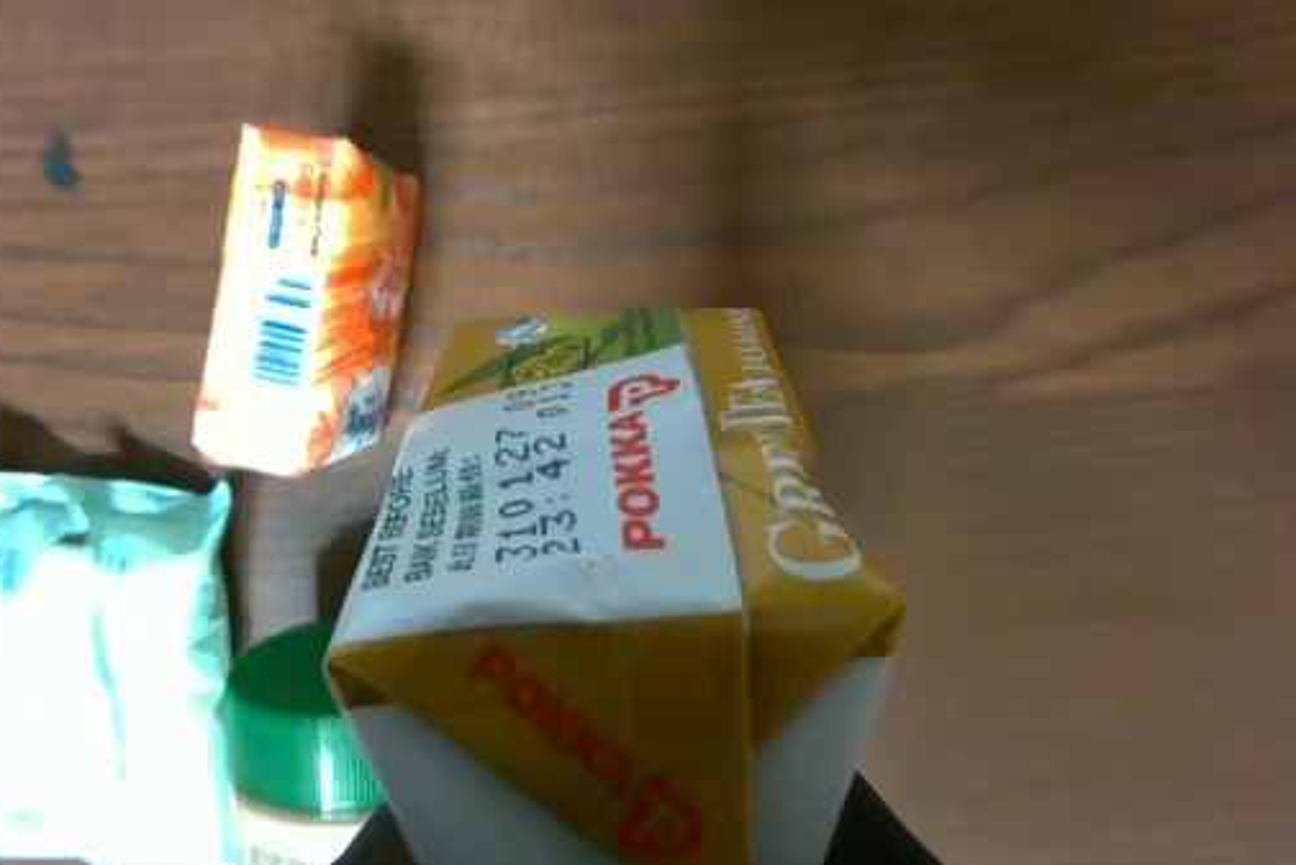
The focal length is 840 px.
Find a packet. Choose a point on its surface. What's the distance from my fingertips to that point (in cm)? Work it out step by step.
Where the fingertips would meet: pixel (608, 763), depth: about 9.5 cm
Packet: pixel (614, 637), depth: about 5.4 cm
Ahead = object depth - fingertip depth = 5.4 - 9.5 = -4.1 cm
Right of the fingertips: about 0.0 cm
Down from the fingertips: about -2.3 cm
Straight-line distance = sqrt(ahead^2 + right^2 + down^2) = sqrt((-4.1)^2 + 0.0^2 + (-2.3)^2) = 4.7 cm
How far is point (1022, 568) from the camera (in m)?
0.236
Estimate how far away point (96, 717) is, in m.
0.230
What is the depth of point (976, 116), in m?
0.215
